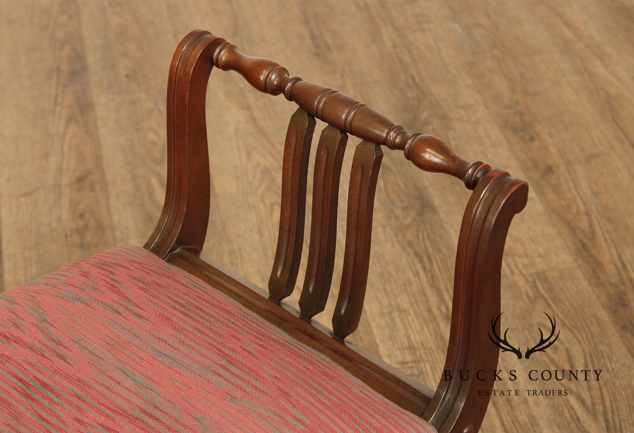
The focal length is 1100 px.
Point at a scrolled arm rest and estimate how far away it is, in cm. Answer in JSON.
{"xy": [348, 115], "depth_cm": 108.0}
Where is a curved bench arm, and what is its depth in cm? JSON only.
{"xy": [186, 148], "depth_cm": 122.4}
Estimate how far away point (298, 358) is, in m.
1.105
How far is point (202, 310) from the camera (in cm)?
114.6
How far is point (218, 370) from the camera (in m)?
1.085
